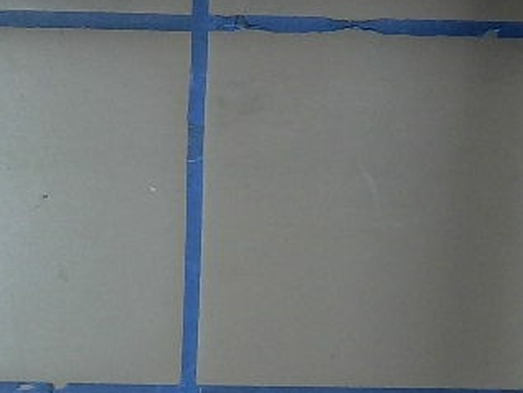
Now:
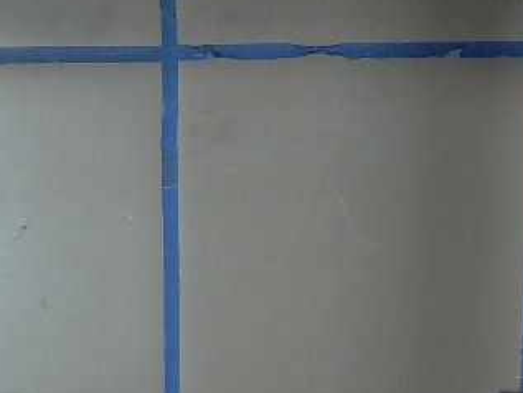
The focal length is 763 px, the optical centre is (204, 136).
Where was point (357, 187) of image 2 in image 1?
[386, 167]
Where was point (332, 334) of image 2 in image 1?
[354, 315]
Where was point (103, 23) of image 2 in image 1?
out of view
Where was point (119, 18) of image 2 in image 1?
out of view
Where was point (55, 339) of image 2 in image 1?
[71, 311]
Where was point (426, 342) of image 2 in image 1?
[449, 327]
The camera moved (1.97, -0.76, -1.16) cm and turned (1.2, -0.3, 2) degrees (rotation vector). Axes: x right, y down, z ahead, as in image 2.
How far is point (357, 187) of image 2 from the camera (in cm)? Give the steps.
Same point in image 1: (386, 167)
Lens distortion: small
Corrected for the turn = (386, 167) rotated by (-1.2, 0.3, -2) degrees = (392, 177)
Disparity in x = 392 - 357 = 35 px
Pixels from centre = 392 - 204 = 188 px
Depth = (focal length × move right - pixels from centre × move ahead) / disparity = (763 × 1.97 - 188 × (-1.16)) / 35 = (1503.11 - (-218.08)) / 35 = 1721.19 / 35 = 49.2 cm
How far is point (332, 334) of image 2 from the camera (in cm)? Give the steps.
Same point in image 1: (354, 315)
Lens distortion: small
Corrected for the turn = (354, 315) rotated by (-1.2, 0.3, -2) degrees = (365, 327)
Disparity in x = 365 - 332 = 33 px
Pixels from centre = 365 - 204 = 161 px
Depth = (focal length × move right - pixels from centre × move ahead) / disparity = (763 × 1.97 - 161 × (-1.16)) / 33 = (1503.11 - (-186.76)) / 33 = 1689.87 / 33 = 51.2 cm
